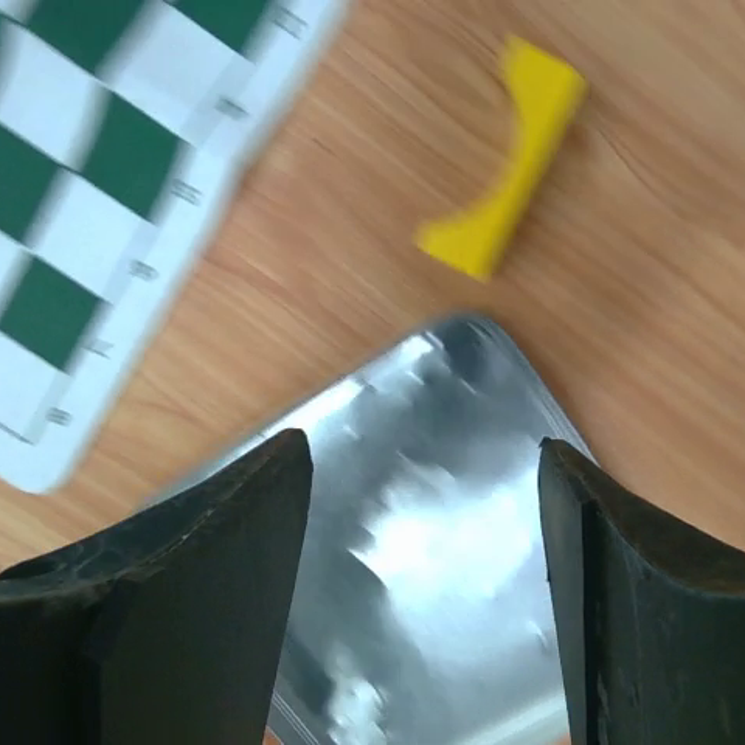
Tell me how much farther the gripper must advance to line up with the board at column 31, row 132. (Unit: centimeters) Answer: That'd be 14.6 centimeters.
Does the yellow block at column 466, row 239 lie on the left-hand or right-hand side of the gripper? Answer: Right, that's it.
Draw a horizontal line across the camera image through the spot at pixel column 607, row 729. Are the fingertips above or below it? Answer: The fingertips appear above the spot at pixel column 607, row 729 in the camera image.
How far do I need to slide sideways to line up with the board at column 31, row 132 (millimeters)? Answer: From here, 152 millimeters left.
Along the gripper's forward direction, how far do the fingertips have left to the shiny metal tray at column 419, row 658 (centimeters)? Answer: Something like 0.9 centimeters.
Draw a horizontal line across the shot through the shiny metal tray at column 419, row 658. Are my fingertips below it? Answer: No.
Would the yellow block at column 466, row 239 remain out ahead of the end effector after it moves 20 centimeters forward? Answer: no
